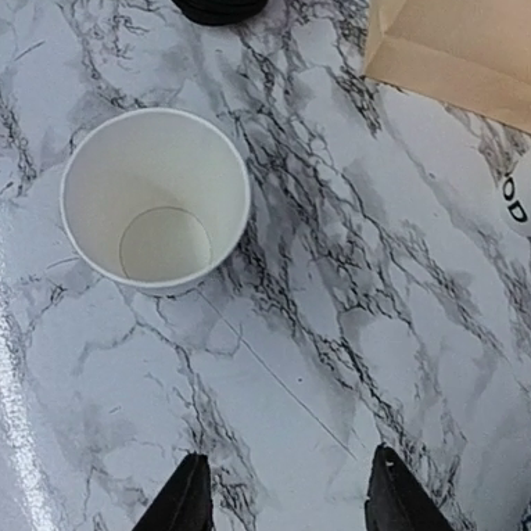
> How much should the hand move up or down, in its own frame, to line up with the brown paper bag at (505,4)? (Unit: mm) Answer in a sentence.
Jog 106 millimeters up.
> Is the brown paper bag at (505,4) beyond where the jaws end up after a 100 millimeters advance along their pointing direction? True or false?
True.
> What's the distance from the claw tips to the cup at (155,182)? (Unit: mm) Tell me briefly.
Estimated at 221 millimeters.
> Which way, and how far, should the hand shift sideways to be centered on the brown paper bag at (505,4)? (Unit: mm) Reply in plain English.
Roughly 150 millimeters to the right for the brown paper bag at (505,4).
